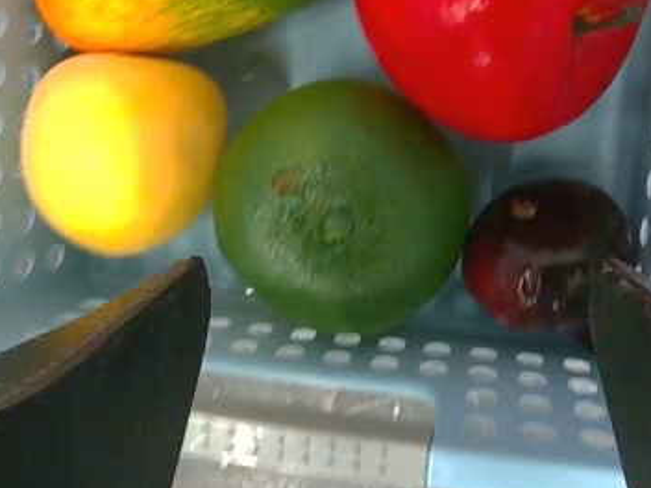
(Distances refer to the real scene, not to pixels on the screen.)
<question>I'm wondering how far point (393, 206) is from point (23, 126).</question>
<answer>The distance is about 11.8 cm.</answer>
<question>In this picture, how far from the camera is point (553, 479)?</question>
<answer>The camera is 16.8 cm from point (553, 479).</answer>
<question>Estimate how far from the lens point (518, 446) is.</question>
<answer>17.5 cm, roughly.</answer>
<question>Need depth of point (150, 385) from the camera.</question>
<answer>The depth is 12.1 cm.</answer>
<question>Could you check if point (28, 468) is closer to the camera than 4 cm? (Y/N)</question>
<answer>N</answer>
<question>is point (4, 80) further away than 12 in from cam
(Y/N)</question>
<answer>N</answer>
